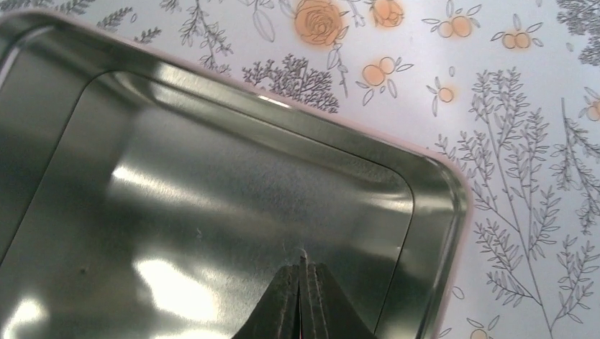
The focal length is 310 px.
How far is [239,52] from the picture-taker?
169mm

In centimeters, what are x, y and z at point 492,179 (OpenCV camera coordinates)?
(10.6, 0.5, 16.9)

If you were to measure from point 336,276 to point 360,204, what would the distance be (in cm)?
3.8

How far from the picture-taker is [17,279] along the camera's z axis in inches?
5.42

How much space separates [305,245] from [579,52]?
0.195m

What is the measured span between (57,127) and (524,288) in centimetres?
25.1

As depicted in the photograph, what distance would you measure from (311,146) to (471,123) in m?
0.092

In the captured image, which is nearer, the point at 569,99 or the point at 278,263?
the point at 278,263

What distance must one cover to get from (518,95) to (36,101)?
25.3 cm

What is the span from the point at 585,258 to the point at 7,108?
305mm

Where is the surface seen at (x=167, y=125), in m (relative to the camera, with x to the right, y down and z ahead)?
(-0.065, -0.022, 0.152)

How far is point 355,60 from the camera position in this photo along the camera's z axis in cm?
17.2

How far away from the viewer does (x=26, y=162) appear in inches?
5.63

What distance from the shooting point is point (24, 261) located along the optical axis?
139mm

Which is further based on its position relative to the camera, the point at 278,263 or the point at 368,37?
the point at 368,37

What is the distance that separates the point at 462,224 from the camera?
0.162 m

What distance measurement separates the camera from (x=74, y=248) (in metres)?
0.142

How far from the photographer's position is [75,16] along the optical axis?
0.545 ft

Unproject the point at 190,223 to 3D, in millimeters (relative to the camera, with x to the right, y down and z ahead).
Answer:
(-53, 26, 149)

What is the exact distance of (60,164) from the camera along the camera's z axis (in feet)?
0.476
